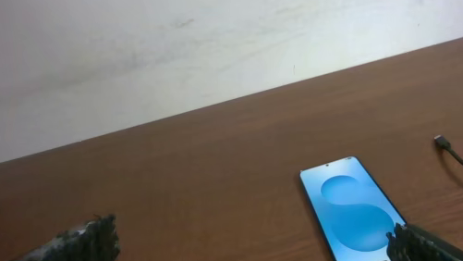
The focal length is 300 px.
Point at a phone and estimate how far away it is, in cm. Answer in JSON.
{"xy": [358, 217], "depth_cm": 29.7}
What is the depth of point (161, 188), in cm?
42.7
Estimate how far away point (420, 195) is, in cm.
30.7
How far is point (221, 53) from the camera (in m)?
0.595
